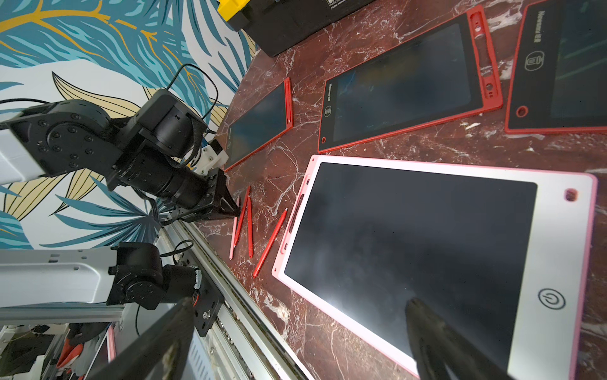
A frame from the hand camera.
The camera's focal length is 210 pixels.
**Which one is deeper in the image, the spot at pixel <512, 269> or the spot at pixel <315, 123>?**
Looks like the spot at pixel <315, 123>.

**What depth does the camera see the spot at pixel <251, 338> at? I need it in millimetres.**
317 mm or so.

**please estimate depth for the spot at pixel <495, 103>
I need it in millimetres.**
Somewhere near 217 mm.

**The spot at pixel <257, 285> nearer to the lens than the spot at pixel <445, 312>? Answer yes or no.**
no

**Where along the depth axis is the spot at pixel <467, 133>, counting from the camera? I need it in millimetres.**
Looks like 227 mm.

